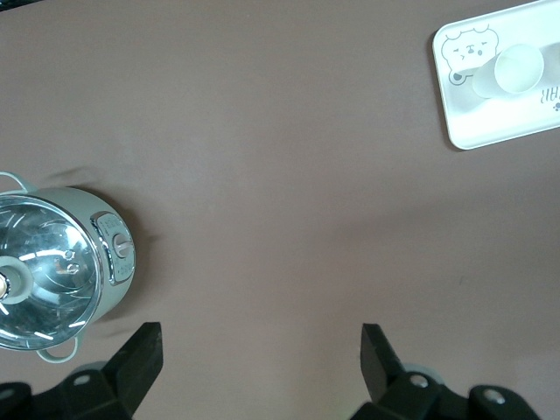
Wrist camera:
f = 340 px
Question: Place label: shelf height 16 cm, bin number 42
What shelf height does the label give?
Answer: The label gives a shelf height of 16 cm.

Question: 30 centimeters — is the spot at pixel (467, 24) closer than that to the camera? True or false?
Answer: false

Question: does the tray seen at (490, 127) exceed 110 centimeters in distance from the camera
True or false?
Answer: false

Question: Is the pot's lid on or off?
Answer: The clear lid is on the pot.

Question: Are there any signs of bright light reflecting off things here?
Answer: Yes, there are bright streaks of reflected light on the glass lid at the left.

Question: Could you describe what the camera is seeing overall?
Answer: A plain brownish-grey surface has a pale electric pot with a glass lid on the left and a white tray holding a white cup at the top right. Two black gripper fingers reach in from the bottom edge, and most of the surface between them and the objects is empty.

